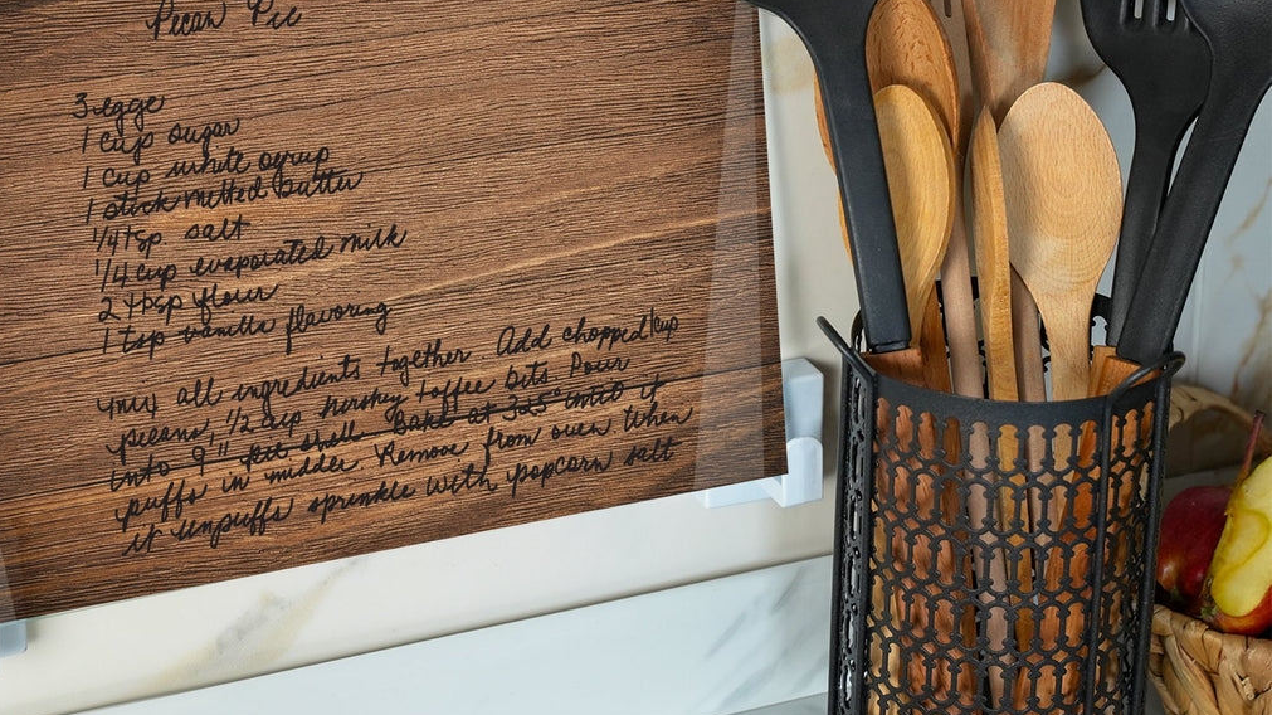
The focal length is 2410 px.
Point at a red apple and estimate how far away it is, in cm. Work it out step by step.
Position in the image: (1190, 543)
Edges: (1173, 606), (1205, 485)
Size in the image = √((1205 - 1173)² + (606 - 485)²) = 125 px
True size ≈ 4.5 cm
Distance = focal length · true size / size in the image = 2410 · 4.5 / 125 = 86.8 cm
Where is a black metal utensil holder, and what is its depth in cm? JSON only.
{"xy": [993, 607], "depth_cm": 78.6}
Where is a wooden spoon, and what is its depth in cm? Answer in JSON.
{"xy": [1009, 29], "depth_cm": 84.2}
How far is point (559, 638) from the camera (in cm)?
87.2
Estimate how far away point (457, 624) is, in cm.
86.8
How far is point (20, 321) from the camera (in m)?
0.794
